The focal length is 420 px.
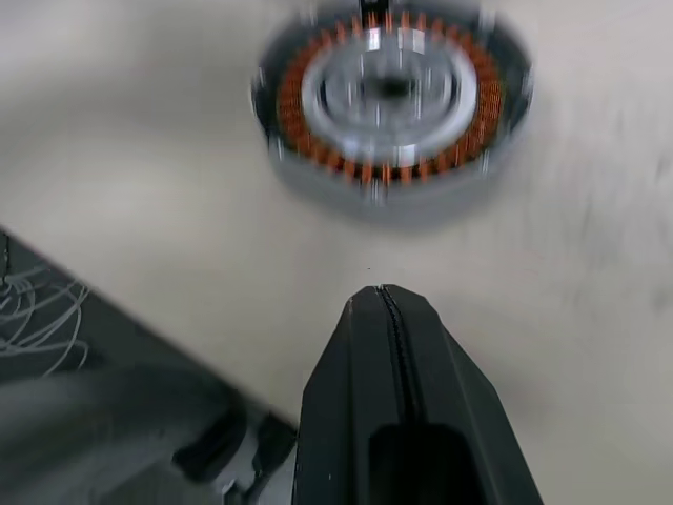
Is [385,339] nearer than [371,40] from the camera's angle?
Yes

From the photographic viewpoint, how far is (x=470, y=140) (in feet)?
0.422

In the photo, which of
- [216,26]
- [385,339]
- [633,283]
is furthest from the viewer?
[216,26]

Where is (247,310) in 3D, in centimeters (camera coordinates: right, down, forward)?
(-2.7, 1.9, 13.3)

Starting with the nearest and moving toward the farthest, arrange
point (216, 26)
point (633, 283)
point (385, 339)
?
point (385, 339), point (633, 283), point (216, 26)

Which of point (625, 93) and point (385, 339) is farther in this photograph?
point (625, 93)

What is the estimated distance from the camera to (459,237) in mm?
138

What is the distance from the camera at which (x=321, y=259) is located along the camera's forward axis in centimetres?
13.9

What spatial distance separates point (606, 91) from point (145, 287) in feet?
0.597

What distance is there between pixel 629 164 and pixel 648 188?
0.010 m

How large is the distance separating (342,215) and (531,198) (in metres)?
0.065

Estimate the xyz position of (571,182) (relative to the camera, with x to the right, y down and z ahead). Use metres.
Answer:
(0.082, -0.024, 0.141)

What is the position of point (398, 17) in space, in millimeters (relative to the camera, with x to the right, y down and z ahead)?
(25, -86, 152)

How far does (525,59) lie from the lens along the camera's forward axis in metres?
0.133

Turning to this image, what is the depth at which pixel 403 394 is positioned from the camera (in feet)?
0.202

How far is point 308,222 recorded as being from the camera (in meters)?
0.146

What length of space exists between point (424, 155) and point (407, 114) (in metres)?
0.016

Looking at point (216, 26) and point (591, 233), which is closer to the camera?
point (591, 233)

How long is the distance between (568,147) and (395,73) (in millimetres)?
67

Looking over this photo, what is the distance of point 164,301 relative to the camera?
140mm

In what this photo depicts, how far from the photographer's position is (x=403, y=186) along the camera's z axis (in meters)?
0.126

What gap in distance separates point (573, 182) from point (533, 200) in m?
0.016

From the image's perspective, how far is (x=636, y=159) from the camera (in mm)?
141
